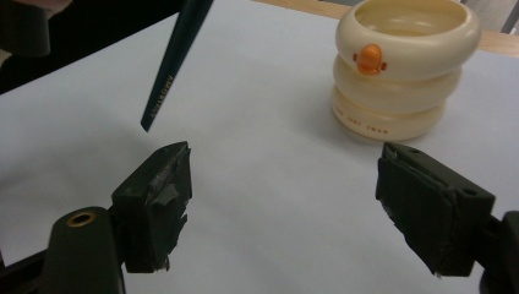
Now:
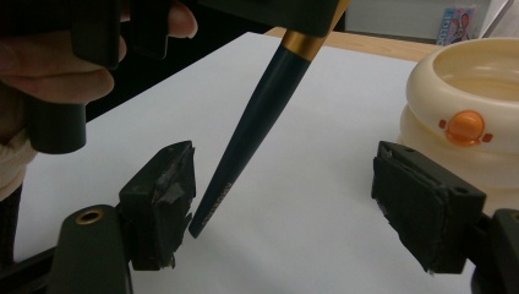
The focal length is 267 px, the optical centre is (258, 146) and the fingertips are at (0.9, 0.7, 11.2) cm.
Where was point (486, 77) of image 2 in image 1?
[402, 29]
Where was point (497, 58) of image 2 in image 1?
[407, 11]
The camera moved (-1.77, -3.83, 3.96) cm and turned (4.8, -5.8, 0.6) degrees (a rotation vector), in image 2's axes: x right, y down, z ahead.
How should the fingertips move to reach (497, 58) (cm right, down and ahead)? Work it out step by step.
Match in image 1: (407, 11)
Lens distortion: small
Corrected for the turn = (407, 11) rotated by (-4.8, 5.8, -0.6) degrees = (436, 29)
Disparity in x = 436 − 497 = -61 px
Pixels from centre = 436 − 258 = 178 px
Depth = (focal length × move right − pixels from centre × move ahead) / disparity = (267 × (-1.77) − 178 × 3.96) / (-61) = (-472.59 − 704.88) / (-61) = -1177.47 / (-61) = 19.3 cm
Right of the camera ≈ 17.4 cm
Down from the camera ≈ -6.5 cm
Offset = (right, down, depth) − fingertips = (17.4, -6.5, 19.3) − (0.9, 0.7, 11.2) = (16.5, -7.2, 8.1) cm
Between the fingers? no
